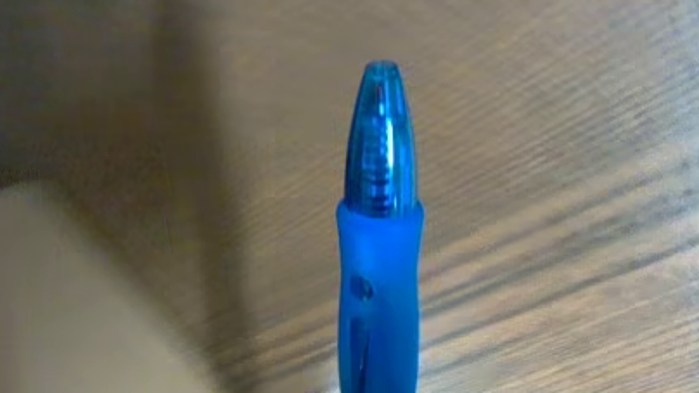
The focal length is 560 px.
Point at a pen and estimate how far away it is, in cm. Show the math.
Location: (379, 212)
Endpoints: (339, 302), (417, 302)
Size in pixels = 417 - 339 = 78 px
Actual size ≈ 1.1 cm
Distance from the camera = focal length * actual size / size in pixels = 560 * 1.1 / 78 = 7.9 cm
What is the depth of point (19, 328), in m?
0.143
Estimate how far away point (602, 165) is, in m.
0.135
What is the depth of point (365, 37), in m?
0.135
